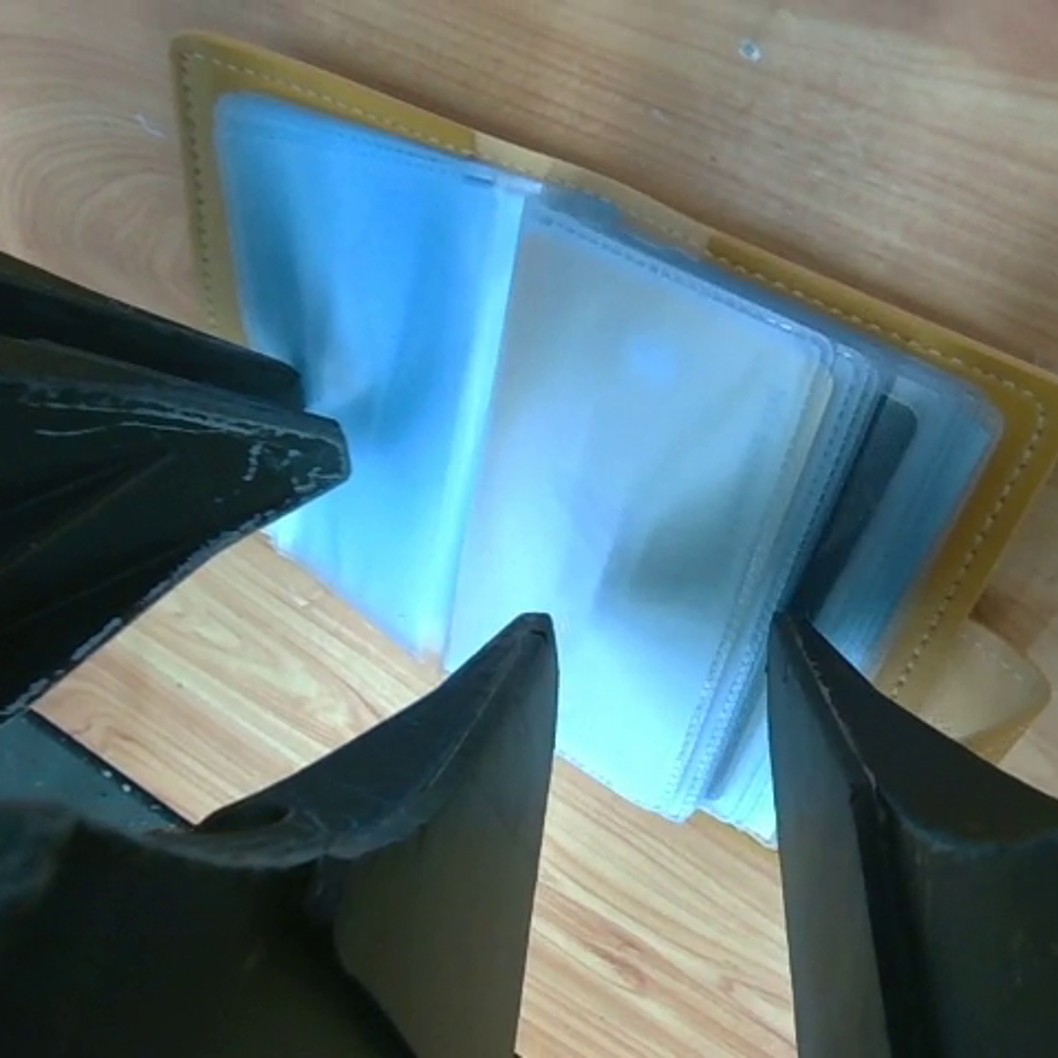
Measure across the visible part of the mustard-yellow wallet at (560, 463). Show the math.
Real span ≈ 17.6 cm
Edges: (205, 306), (1041, 676)
Apparent span = √((1041 - 205)² + (676 - 306)²) = 914 px
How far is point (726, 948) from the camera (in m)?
0.21
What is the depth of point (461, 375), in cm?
16.3
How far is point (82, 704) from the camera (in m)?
0.28
